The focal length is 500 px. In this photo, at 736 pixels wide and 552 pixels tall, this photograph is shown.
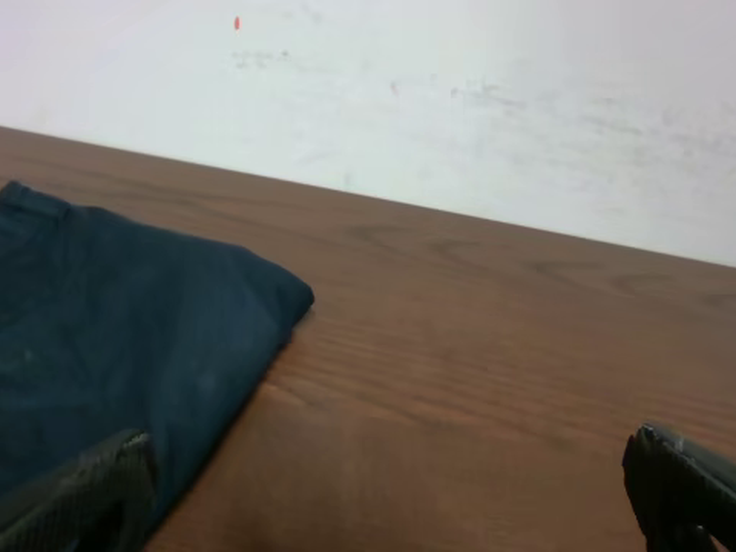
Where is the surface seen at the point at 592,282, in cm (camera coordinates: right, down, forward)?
(23.8, 0.7, 51.5)

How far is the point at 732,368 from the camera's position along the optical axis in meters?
0.423

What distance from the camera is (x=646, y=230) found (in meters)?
0.592

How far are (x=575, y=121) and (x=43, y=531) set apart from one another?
0.581 m

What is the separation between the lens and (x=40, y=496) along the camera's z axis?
68 millimetres

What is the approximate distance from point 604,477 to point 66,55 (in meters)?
0.662

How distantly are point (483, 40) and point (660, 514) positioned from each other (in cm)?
51.7

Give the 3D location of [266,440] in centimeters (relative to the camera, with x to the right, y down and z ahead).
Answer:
(-5.9, 9.6, 29.1)

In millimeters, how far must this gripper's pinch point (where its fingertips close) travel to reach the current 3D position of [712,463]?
54

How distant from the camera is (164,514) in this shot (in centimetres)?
24.6

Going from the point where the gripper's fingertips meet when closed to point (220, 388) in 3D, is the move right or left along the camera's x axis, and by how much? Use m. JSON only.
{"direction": "left", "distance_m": 0.085}

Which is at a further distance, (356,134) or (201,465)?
(356,134)

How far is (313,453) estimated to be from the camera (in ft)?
0.948

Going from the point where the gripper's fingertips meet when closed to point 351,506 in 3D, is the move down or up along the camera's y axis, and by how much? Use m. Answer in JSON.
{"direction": "down", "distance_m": 0.089}

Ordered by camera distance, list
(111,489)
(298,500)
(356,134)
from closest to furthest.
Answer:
(111,489)
(298,500)
(356,134)

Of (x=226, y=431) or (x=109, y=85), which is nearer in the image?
(x=226, y=431)

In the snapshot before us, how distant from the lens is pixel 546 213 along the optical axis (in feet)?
1.956

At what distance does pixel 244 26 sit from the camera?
0.528 meters

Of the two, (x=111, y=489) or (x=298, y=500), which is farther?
(x=298, y=500)

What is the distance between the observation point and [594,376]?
38.7 centimetres

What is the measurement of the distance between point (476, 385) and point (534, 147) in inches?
12.63

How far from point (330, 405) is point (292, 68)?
384 mm

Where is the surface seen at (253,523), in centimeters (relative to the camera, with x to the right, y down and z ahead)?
(-5.7, 12.3, 24.9)

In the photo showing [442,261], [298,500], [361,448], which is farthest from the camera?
[442,261]

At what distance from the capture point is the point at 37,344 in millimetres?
288

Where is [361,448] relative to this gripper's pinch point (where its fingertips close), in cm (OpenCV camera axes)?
(-0.8, 6.9, 20.2)

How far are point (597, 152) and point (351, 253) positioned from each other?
30.7 centimetres
